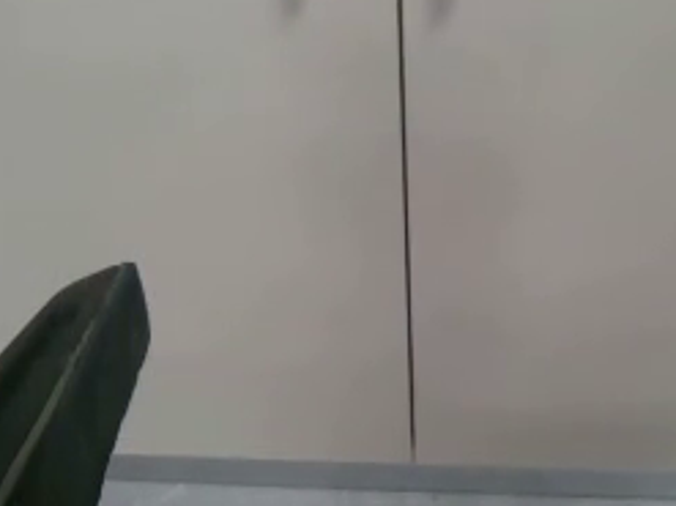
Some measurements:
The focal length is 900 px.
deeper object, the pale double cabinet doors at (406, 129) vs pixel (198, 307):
pixel (198, 307)
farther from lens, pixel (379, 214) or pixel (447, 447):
pixel (447, 447)
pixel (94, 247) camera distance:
64.3 centimetres
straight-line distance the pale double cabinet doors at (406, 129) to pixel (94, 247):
24.2 centimetres
